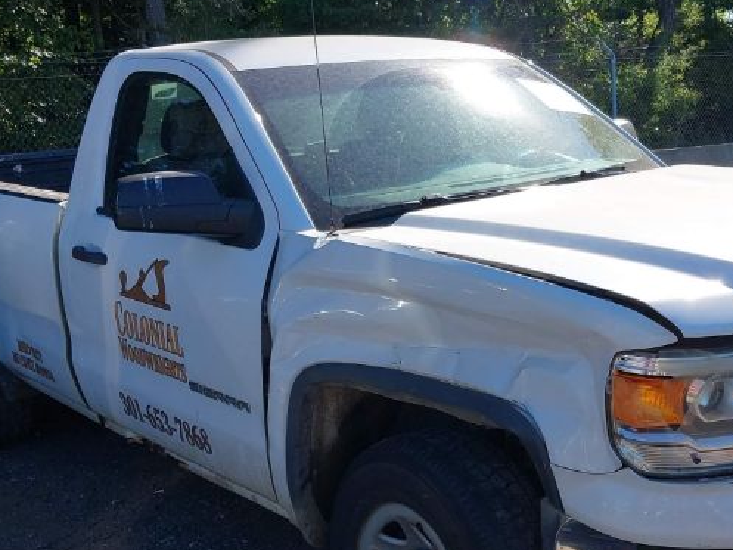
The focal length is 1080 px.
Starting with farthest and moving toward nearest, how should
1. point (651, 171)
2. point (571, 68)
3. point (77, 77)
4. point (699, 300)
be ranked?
1. point (571, 68)
2. point (77, 77)
3. point (651, 171)
4. point (699, 300)

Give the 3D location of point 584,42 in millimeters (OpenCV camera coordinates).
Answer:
(3392, -3617, 16680)

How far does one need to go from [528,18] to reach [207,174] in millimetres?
14133

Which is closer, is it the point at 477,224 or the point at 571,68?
the point at 477,224

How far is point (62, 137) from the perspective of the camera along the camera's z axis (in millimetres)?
12918

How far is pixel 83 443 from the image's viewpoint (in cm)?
598

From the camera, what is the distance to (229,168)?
3.89m

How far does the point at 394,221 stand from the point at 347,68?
936 mm

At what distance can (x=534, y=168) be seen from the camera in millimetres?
3947

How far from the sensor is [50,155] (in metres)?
7.23

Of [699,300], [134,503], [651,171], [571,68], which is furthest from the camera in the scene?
[571,68]

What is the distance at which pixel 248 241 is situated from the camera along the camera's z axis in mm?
3555

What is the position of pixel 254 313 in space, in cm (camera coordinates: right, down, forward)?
(-36, 12, 350)

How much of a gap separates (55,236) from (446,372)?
97.8 inches

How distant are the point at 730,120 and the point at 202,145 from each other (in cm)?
1475

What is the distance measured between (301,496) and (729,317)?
1563mm

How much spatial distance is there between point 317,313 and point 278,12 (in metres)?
16.2

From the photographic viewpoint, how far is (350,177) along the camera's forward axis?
3.65 meters

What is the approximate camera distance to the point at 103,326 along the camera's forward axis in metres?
4.42

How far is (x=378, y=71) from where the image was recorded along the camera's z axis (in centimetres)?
411

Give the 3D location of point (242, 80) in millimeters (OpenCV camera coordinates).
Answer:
(-433, -686, 3897)

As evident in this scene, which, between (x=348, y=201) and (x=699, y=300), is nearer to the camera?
(x=699, y=300)

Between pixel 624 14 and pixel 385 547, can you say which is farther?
pixel 624 14
